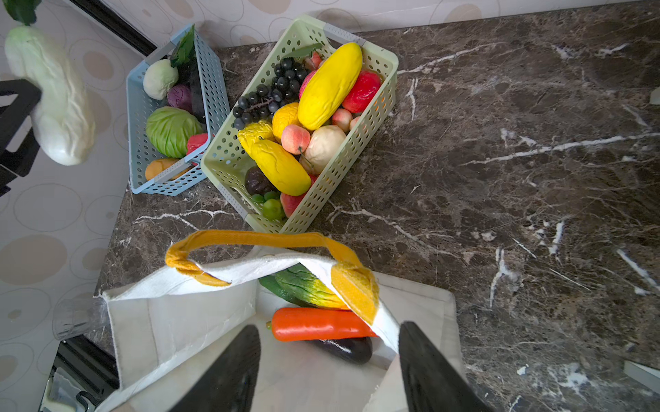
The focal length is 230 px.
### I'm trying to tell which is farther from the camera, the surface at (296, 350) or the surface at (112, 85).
The surface at (112, 85).

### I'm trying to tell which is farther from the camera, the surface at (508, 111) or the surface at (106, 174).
The surface at (106, 174).

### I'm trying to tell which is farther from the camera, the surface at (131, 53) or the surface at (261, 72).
The surface at (131, 53).

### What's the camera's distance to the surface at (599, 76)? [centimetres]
29.3cm.

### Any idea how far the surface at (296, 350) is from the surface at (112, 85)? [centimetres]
75.7cm.

